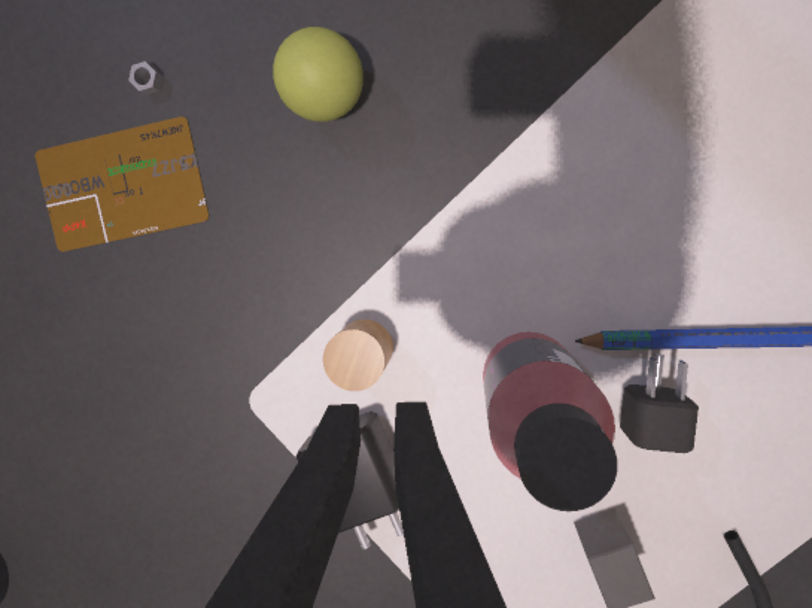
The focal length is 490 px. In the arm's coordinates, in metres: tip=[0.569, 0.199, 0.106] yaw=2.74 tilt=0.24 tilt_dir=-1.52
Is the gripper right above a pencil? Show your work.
Pencil: pixel (744, 337)
Where the gripper would land: (422, 325)
Offset right in the image ≈ 0.148 m
Offset up in the image ≈ -0.006 m
Image right, in the arm's axes = (cos(yaw), sin(yaw)) = (cos(2.74), sin(2.74)) = (-0.920, 0.391)
Image up, in the arm's axes = (-sin(yaw), cos(yaw)) = (-0.391, -0.920)
Move = offset right × image right + offset up × image up = 0.148 × (-0.920, 0.391) + (-0.006) × (-0.391, -0.920) = (-0.134, 0.063) m
New position = tip + move = (0.569, 0.199) + (-0.134, 0.063) = (0.435, 0.262) m
Length of the move = √((-0.134)² + 0.063²) = 0.148 m
Lined up (within 0.02 m)? 0.148 ≥ 0.02, so no
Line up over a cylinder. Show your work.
Cylinder: pixel (358, 355)
Where the gripper would land: (422, 325)
Offset right in the image ≈ -0.027 m
Offset up in the image ≈ -0.008 m
Image right, in the arm's axes = (cos(yaw), sin(yaw)) = (cos(2.74), sin(2.74)) = (-0.920, 0.391)
Image up, in the arm's axes = (-sin(yaw), cos(yaw)) = (-0.391, -0.920)
Move = offset right × image right + offset up × image up = -0.027 × (-0.920, 0.391) + (-0.008) × (-0.391, -0.920) = (0.028, -0.003) m
New position = tip + move = (0.569, 0.199) + (0.028, -0.003) = (0.597, 0.196) m
Length of the move = √(0.028² + (-0.003)²) = 0.028 m
Lined up already (within 0.02 m)? 0.028 ≥ 0.02, so no
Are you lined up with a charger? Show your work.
Charger: pixel (660, 412)
Where the gripper would land: (422, 325)
Offset right in the image ≈ 0.106 m
Offset up in the image ≈ -0.034 m
Image right, in the arm's axes = (cos(yaw), sin(yaw)) = (cos(2.74), sin(2.74)) = (-0.920, 0.391)
Image up, in the arm's axes = (-sin(yaw), cos(yaw)) = (-0.391, -0.920)
Move = offset right × image right + offset up × image up = 0.106 × (-0.920, 0.391) + (-0.034) × (-0.391, -0.920) = (-0.084, 0.073) m
New position = tip + move = (0.569, 0.199) + (-0.084, 0.073) = (0.485, 0.272) m
Length of the move = √((-0.084)² + 0.073²) = 0.111 m
Lined up (within 0.02 m)? 0.111 ≥ 0.02, so no
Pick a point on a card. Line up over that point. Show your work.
Card: pixel (122, 184)
Where the gripper would land: (422, 325)
Offset right in the image ≈ -0.154 m
Offset up in the image ≈ 0.076 m
Image right, in the arm's axes = (cos(yaw), sin(yaw)) = (cos(2.74), sin(2.74)) = (-0.920, 0.391)
Image up, in the arm's axes = (-sin(yaw), cos(yaw)) = (-0.391, -0.920)
Move = offset right × image right + offset up × image up = -0.154 × (-0.920, 0.391) + 0.076 × (-0.391, -0.920) = (0.112, -0.130) m
New position = tip + move = (0.569, 0.199) + (0.112, -0.130) = (0.681, 0.069) m
Length of the move = √(0.112² + (-0.130)²) = 0.172 m
Lined up already (within 0.02 m)? 0.172 ≥ 0.02, so no
